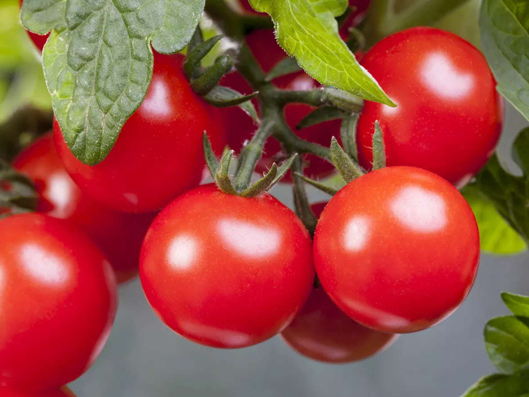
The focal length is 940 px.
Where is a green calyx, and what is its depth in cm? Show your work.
Location: (235, 186)
Edges: (207, 164), (278, 181)
Span in pixels = sqrt((278 - 207)**2 + (181 - 164)**2) = 73 px
Real span ~ 1.3 cm
Depth = focal length * real span / span in pixels = 940 * 1.3 / 73 = 16.7 cm
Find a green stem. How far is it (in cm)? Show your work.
Location: (252, 155)
Edges: (237, 190), (267, 117)
Span in pixels = sqrt((267 - 237)**2 + (190 - 117)**2) = 79 px
Real span ~ 1.4 cm
Depth = focal length * real span / span in pixels = 940 * 1.4 / 79 = 16.7 cm
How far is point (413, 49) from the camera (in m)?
0.167
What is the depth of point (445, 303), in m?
0.150
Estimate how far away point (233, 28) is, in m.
0.194
